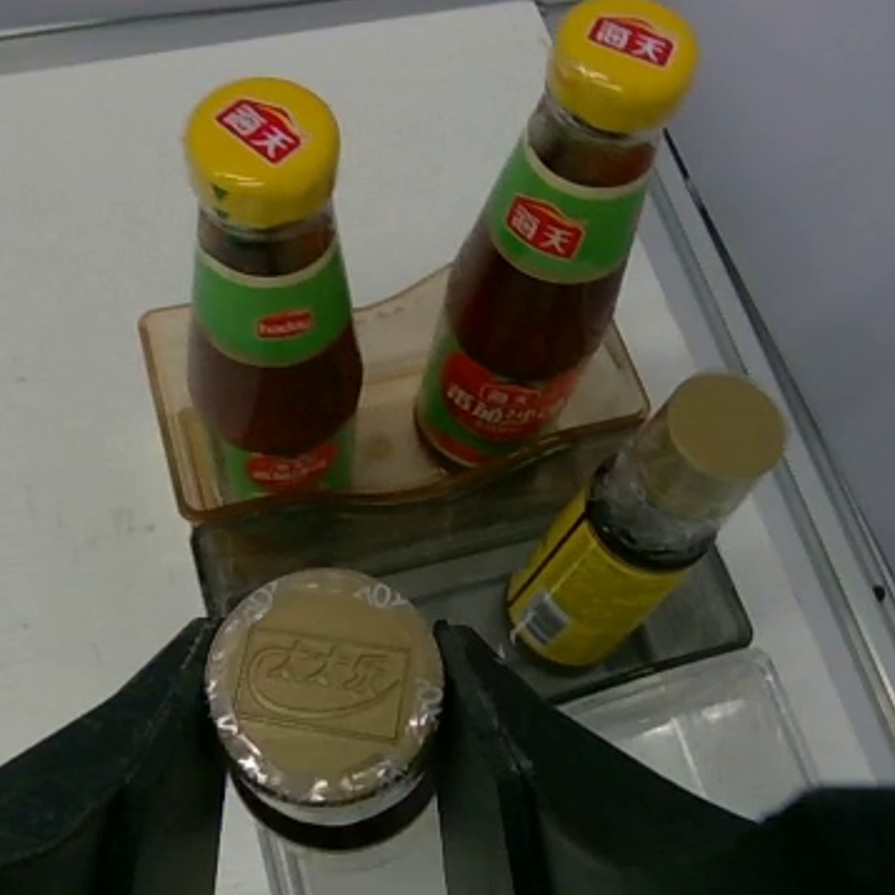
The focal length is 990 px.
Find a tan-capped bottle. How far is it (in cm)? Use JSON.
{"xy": [326, 678], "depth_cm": 11.2}
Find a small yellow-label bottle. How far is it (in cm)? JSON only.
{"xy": [633, 528], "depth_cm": 25.3}
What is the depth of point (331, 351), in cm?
25.6
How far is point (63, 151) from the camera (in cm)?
44.2
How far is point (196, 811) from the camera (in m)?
0.113
